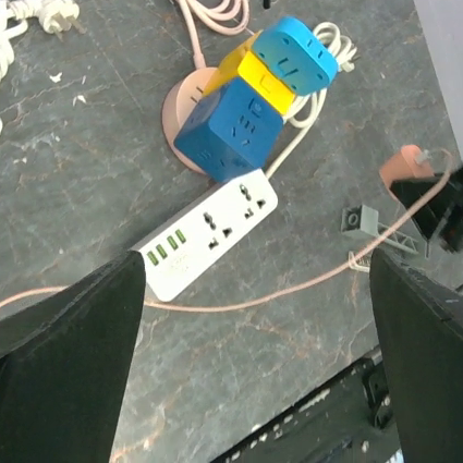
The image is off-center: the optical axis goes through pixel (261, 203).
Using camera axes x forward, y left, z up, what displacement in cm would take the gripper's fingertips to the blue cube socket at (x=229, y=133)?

(22.4, 2.3, 7.4)

